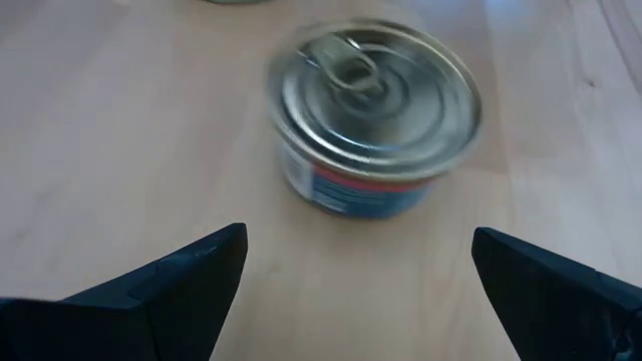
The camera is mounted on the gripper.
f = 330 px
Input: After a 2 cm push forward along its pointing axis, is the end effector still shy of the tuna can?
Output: yes
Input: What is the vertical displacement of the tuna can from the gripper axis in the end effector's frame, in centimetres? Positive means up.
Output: 4.1
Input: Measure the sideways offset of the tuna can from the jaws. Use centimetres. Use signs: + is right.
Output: 1.0
